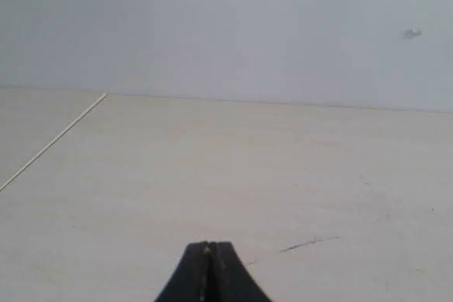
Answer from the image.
The dark scratch near (317, 240) right of the gripper? Answer yes or no. yes
What is the depth gap between the gripper fingertips and the dark scratch near (317, 240), along the approach direction only (metres)? 0.243
